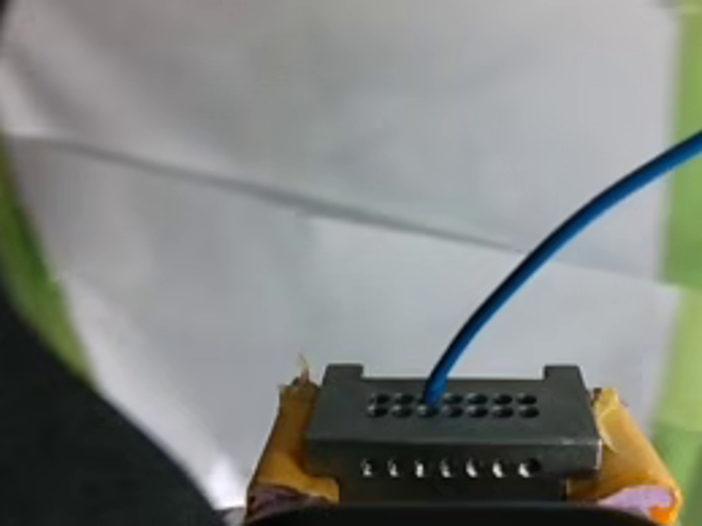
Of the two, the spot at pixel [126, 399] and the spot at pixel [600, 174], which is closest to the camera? spot at pixel [600, 174]
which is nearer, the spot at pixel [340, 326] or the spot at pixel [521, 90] spot at pixel [521, 90]
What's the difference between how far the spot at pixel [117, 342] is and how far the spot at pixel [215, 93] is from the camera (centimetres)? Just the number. 14.0
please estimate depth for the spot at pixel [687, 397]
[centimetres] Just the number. 38.2
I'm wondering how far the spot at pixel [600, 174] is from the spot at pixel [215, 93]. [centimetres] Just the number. 19.7
